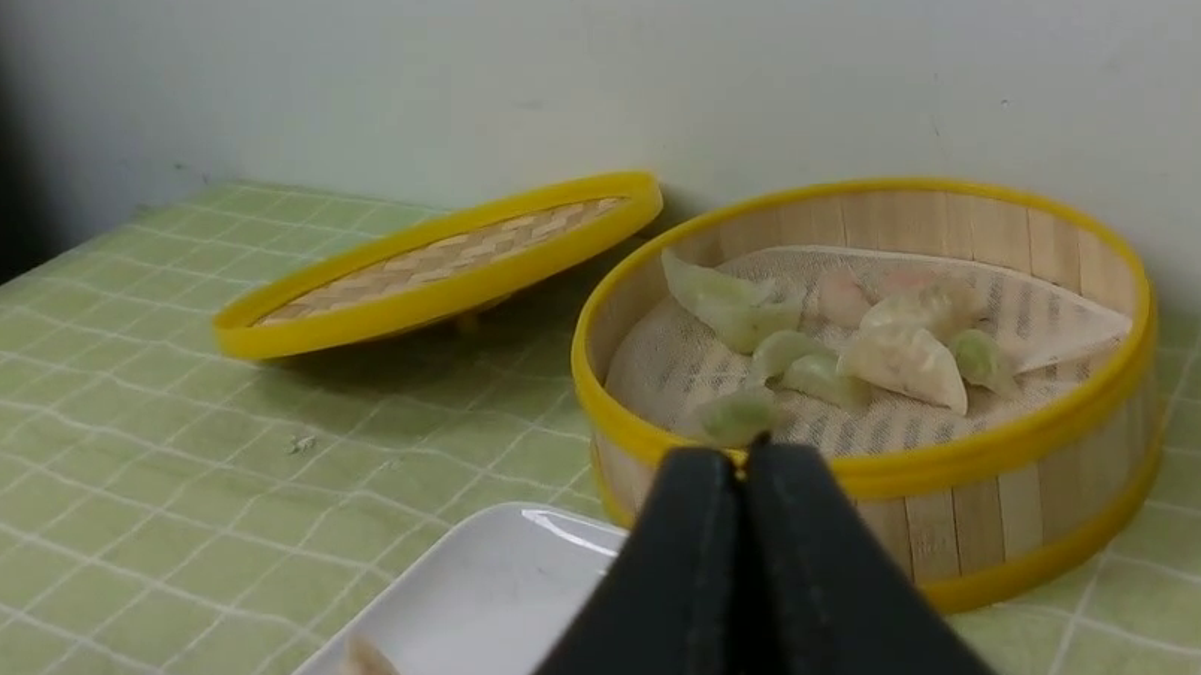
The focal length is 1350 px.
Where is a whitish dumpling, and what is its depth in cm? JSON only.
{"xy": [895, 356], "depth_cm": 59.9}
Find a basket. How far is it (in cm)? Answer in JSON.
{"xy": [995, 495], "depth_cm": 50.4}
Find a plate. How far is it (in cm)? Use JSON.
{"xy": [469, 617], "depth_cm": 55.9}
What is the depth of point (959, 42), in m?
0.69
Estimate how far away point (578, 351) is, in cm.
61.3
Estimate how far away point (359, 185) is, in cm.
101.1
